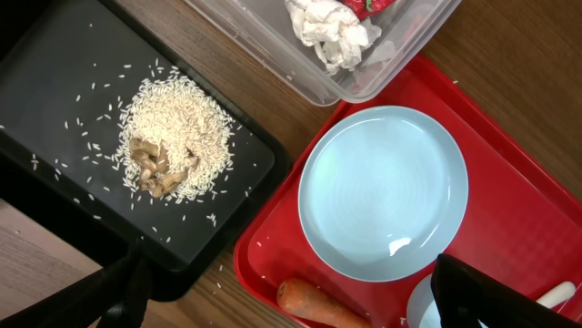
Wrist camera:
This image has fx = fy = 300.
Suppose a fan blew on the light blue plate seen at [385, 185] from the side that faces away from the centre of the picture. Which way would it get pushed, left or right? left
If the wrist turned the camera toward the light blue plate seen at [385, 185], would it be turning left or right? right
